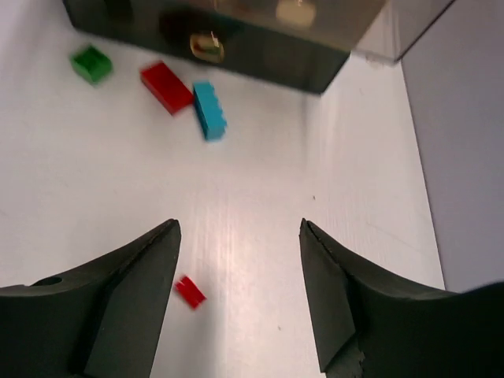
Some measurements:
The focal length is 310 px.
Hey, how wide's the small green square brick at pixel x=91, y=63?
approx. 1.5 inches
Tell me the width of the red lego at pixel x=161, y=82 in the real world.
approx. 1.3 inches
How far are the red lego at pixel x=161, y=82 and the small green square brick at pixel x=91, y=63 from each other?
approx. 3.1 inches
The red lego at pixel x=161, y=82 — real length?
approx. 2.4 inches
